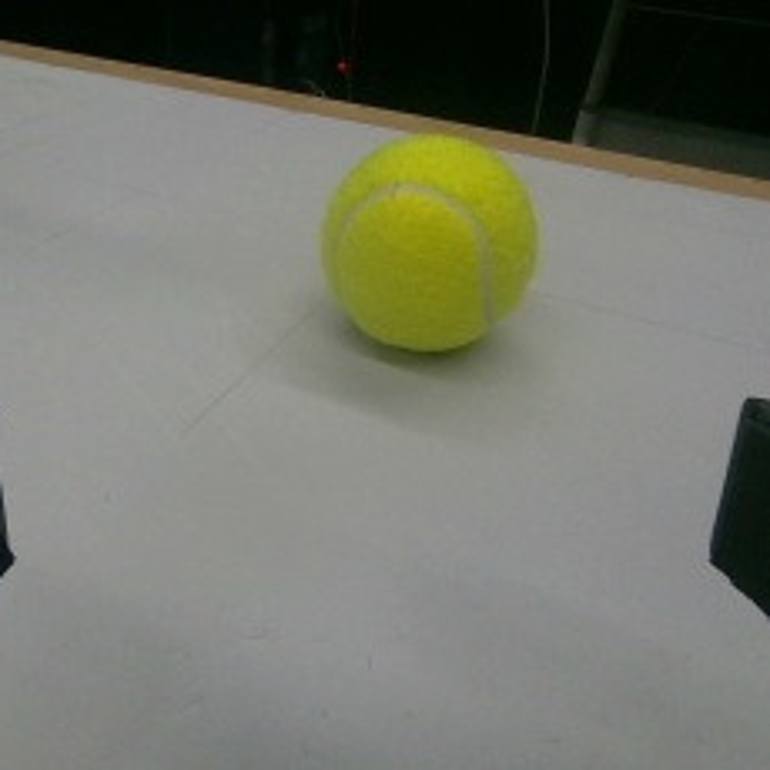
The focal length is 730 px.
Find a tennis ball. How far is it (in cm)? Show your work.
Position in the image: (430, 225)
Edge pixels: (347, 313), (510, 170)
Apparent size = sqrt((510 - 347)**2 + (313 - 170)**2) = 217 px
True size ~ 6.3 cm
Depth = focal length * true size / apparent size = 730 * 6.3 / 217 = 21.2 cm
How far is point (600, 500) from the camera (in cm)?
19.2
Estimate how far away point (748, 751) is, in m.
0.140
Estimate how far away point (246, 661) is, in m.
0.152
